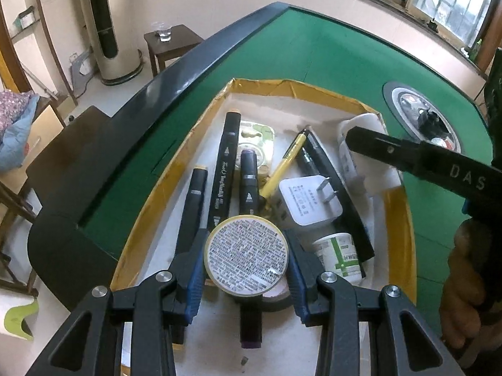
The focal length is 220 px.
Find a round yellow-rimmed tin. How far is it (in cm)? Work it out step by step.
Position in the image: (246, 254)
Edges: (204, 252), (288, 259)
Apparent size = √((288 - 204)² + (259 - 252)²) = 84 px
Real size ≈ 3.7 cm
Depth = focal length · real size / apparent size = 220 · 3.7 / 84 = 9.7 cm
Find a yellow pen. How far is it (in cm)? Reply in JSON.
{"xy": [286, 163], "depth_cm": 19.4}
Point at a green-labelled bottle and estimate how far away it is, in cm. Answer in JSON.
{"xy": [341, 254], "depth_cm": 13.3}
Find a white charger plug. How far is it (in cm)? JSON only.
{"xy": [307, 200], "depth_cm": 16.0}
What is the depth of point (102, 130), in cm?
22.0
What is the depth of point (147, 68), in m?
1.57
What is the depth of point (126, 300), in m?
0.06
